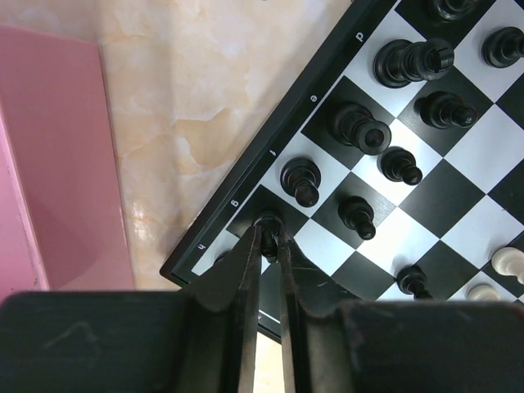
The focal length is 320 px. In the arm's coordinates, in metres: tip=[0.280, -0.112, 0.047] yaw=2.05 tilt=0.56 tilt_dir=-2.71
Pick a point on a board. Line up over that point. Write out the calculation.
Board: at (447, 196)
Where the gripper would land: (268, 238)
Error right in the picture: about 0.091 m
Error up in the picture: about 0.014 m
Picture right, in the arm's axes = (cos(yaw), sin(yaw)) = (cos(2.05), sin(2.05)) = (-0.461, 0.887)
Picture up, in the arm's axes = (-sin(yaw), cos(yaw)) = (-0.887, -0.461)
Move = error right * picture right + error up * picture up = 0.091 * (-0.461, 0.887) + 0.014 * (-0.887, -0.461) = (-0.054, 0.074) m
New position = tip + move = (0.280, -0.112) + (-0.054, 0.074) = (0.226, -0.038) m
Length of the move = sqrt((-0.054)^2 + 0.074^2) = 0.092 m
Lined up already (within 0.02 m)? 0.092 >= 0.02, so no
